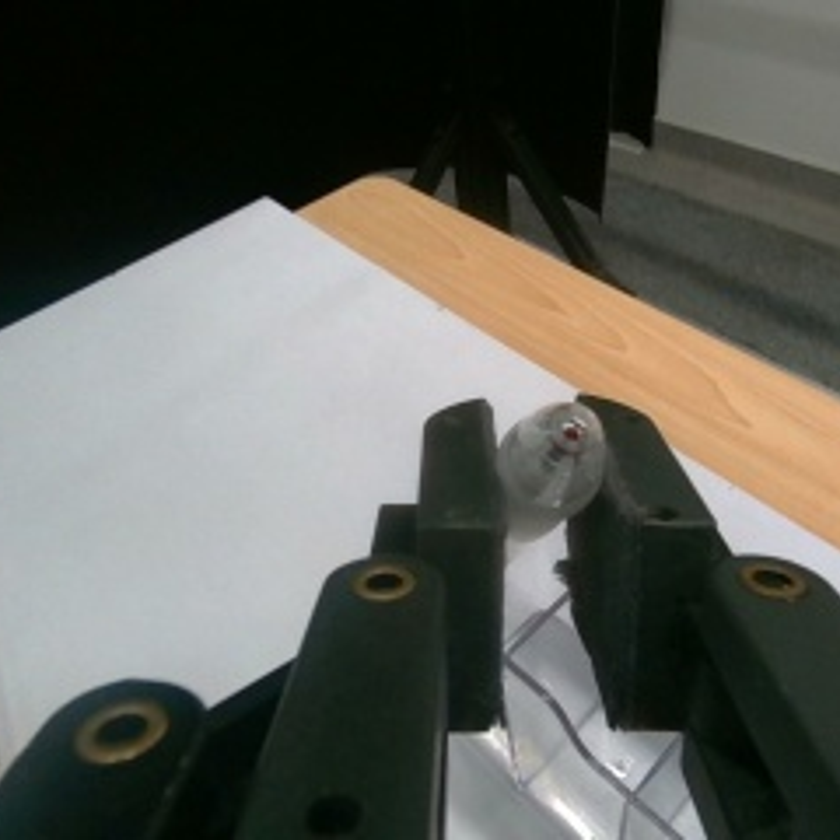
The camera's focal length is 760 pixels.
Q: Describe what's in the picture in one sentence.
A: A dark two-finger gripper holds a small clear, rounded object with a red spot at its tip, above a wood-grain table partly covered by a white sheet.
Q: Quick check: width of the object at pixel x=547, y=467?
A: I'd say 1.2 centimetres.
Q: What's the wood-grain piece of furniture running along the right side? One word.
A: Table
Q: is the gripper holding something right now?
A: Yes, a small see-through object.
